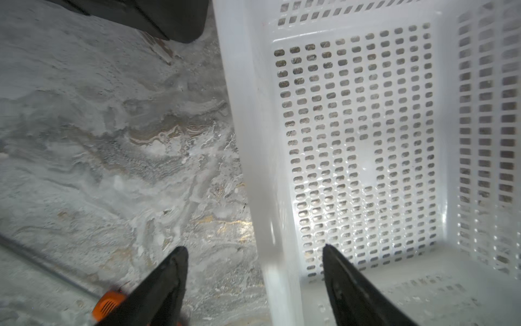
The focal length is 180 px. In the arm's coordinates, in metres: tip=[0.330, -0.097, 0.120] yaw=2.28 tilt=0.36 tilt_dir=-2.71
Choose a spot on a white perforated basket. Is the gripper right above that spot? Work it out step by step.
White perforated basket: pixel (373, 92)
Where the gripper would land: (246, 189)
Error right in the picture ~ 0.137 m
Error up in the picture ~ 0.098 m
Picture right, in the arm's axes = (cos(yaw), sin(yaw)) = (cos(2.28), sin(2.28)) = (-0.651, 0.759)
Picture up, in the arm's axes = (-sin(yaw), cos(yaw)) = (-0.759, -0.651)
Move = error right * picture right + error up * picture up = 0.137 * (-0.651, 0.759) + 0.098 * (-0.759, -0.651) = (-0.164, 0.040) m
New position = tip + move = (0.330, -0.097) + (-0.164, 0.040) = (0.166, -0.057) m
Distance to move = sqrt((-0.164)**2 + 0.040**2) = 0.169 m
Lined up (within 0.02 m)? 0.169 >= 0.02, so no
